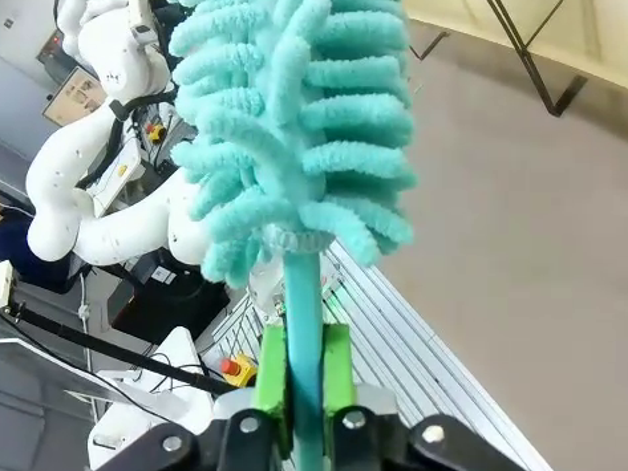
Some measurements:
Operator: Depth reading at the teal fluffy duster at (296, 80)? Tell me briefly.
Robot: Close to 10.4 centimeters.
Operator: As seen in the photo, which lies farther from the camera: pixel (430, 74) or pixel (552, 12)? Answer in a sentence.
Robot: Pixel (430, 74) is deeper.
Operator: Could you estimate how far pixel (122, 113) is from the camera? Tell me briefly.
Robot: Somewhere near 89.2 centimeters.
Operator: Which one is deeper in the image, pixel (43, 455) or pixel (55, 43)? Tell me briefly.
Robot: Farther: pixel (55, 43)
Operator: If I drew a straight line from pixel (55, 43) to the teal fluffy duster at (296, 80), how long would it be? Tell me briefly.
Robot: roughly 638.1 centimeters
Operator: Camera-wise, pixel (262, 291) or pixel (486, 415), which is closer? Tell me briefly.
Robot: Looks like pixel (486, 415).
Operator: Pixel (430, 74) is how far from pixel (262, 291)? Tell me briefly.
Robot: Straight line: 63.0 centimeters.
